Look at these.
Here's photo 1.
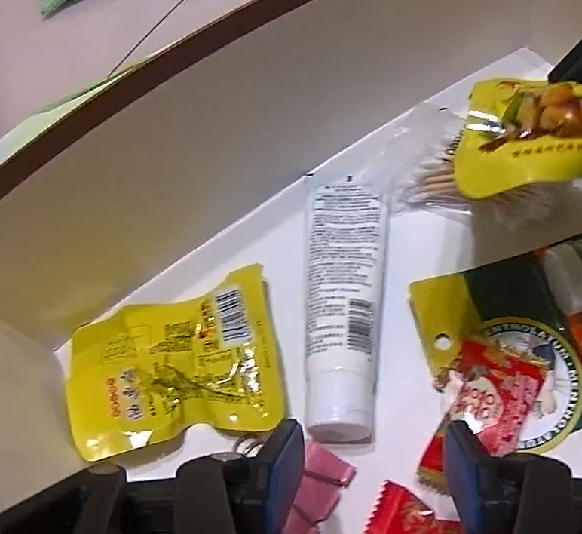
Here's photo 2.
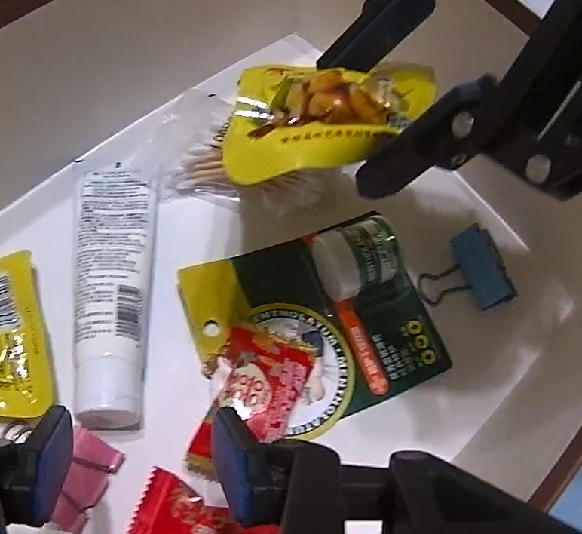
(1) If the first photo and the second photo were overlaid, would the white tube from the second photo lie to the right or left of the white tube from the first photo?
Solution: left
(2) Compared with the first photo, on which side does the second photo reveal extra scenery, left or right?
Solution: right
